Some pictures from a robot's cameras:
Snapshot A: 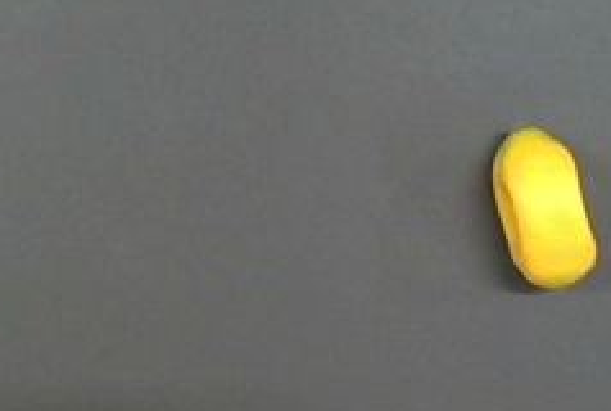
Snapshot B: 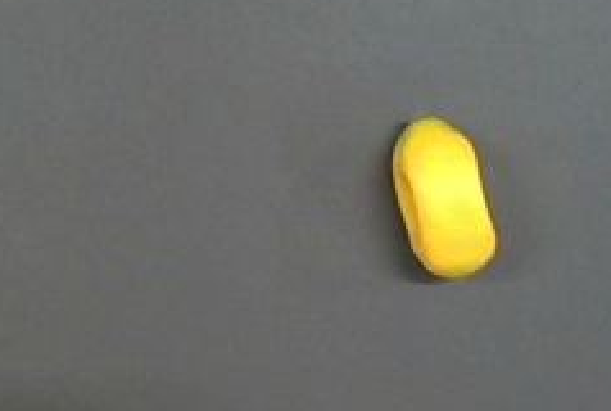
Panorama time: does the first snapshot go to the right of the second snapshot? no
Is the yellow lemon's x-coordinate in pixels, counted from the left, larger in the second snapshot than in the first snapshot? no
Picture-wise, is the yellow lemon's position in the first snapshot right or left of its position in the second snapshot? right
